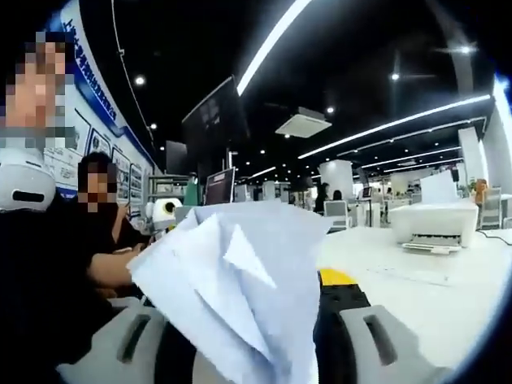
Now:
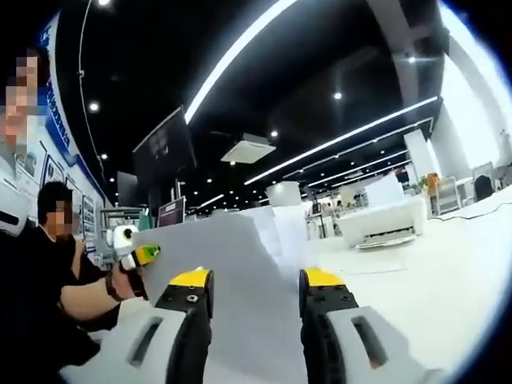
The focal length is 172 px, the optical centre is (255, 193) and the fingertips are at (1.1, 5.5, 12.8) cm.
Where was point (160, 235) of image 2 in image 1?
[199, 214]
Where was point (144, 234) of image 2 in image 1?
[185, 210]
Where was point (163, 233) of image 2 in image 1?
[203, 212]
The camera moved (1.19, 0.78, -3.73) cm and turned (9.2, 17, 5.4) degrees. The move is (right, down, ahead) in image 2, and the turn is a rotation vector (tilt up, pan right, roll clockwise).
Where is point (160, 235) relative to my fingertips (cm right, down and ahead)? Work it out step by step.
Same point in image 1: (199, 214)
Lens distortion: too large to triangulate
Depth ~ 21.2 cm
Right of the camera ~ -13.6 cm
Down from the camera ~ 6.0 cm
Offset = (right, down, depth) - fingertips = (-13.6, 6.0, 21.2) - (1.1, 5.5, 12.8) = (-14.7, 0.5, 8.4) cm
Is that point where the fingertips would close? no
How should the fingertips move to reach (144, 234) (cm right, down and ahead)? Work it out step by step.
Same point in image 1: (185, 210)
Lens distortion: too large to triangulate
Depth ~ 23.6 cm
Right of the camera ~ -18.6 cm
Down from the camera ~ 6.9 cm
Offset = (right, down, depth) - fingertips = (-18.6, 6.9, 23.6) - (1.1, 5.5, 12.8) = (-19.7, 1.4, 10.8) cm
Is that point where the fingertips would close? no
